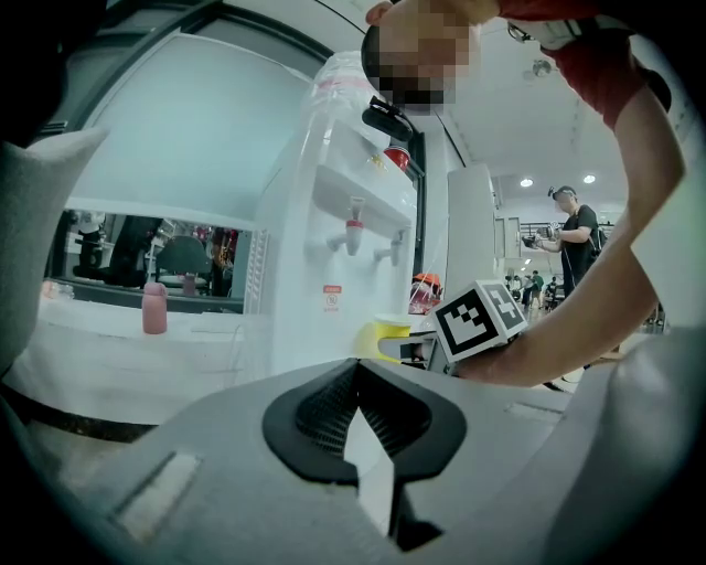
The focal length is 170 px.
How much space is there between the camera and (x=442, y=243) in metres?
1.45

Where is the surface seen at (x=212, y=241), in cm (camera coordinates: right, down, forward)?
(-67.4, -18.0, 64.6)

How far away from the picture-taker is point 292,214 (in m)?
0.17

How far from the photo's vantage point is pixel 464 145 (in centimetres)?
191.4

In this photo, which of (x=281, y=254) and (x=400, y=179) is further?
(x=400, y=179)

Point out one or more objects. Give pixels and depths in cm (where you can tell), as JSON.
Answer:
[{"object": "dispenser", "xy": [354, 220], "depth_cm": 21.4}, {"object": "pink bottle", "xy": [153, 307]}]

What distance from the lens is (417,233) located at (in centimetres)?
163.0

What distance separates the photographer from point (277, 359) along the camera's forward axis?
17.0 centimetres

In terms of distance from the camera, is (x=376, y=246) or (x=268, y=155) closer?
(x=376, y=246)

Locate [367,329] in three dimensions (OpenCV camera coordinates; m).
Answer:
(0.027, 0.097, 0.309)

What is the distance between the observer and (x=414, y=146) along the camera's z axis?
172.9 cm

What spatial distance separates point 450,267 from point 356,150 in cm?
147.8

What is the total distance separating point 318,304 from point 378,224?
193mm

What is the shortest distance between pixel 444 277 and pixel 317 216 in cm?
148.9

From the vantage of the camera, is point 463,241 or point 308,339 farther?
point 463,241

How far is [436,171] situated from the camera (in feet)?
5.12

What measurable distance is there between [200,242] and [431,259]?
175.8 cm

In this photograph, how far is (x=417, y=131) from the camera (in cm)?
166.5
